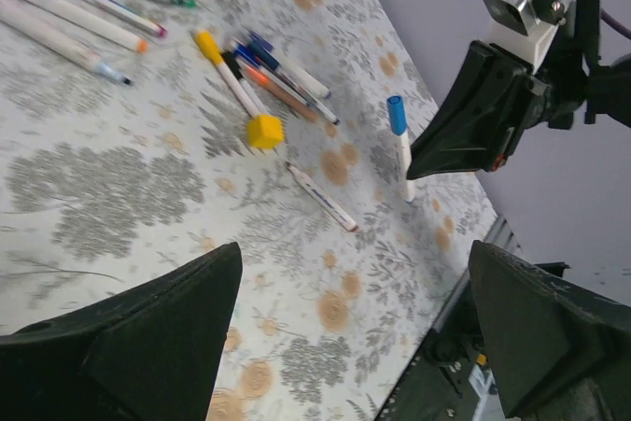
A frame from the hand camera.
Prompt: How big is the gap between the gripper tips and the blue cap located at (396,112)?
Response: 18.2 centimeters in a straight line.

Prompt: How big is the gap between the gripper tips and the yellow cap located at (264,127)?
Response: 27.8 centimeters in a straight line.

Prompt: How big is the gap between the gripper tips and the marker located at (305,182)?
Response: 29.4 centimeters in a straight line.

